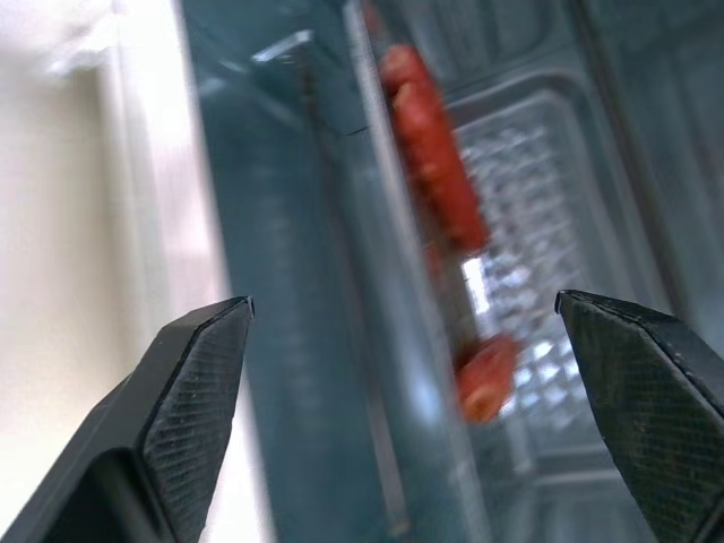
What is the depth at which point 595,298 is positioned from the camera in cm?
9.5

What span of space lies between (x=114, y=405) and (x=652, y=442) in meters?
0.08

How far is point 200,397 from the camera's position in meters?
0.07

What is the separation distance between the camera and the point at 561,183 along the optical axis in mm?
373

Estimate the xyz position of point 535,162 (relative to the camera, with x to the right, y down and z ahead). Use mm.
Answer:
(152, -93, 379)

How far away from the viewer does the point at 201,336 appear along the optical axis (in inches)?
2.92

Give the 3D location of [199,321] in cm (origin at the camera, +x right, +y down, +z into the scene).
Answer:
(-2.8, 0.9, 7.8)

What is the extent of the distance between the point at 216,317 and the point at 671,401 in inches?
2.90

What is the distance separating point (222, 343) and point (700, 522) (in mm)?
78

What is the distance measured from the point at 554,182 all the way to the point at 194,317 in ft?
1.19

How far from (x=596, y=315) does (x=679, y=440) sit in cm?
2.8

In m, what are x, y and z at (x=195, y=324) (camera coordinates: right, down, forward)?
(-0.028, 0.009, 0.077)

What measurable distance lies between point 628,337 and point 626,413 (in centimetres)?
1.3

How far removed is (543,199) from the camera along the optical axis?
378mm

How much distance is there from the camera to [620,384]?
0.253 feet

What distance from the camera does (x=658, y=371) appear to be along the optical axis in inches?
2.64

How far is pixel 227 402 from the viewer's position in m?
0.08

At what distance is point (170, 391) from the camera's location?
0.06 metres
